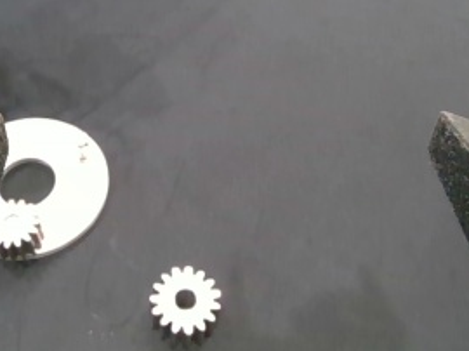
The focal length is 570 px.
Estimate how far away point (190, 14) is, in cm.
61.6
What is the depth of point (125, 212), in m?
0.478
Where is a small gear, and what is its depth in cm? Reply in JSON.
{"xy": [184, 298], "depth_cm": 41.9}
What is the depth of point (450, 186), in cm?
11.9
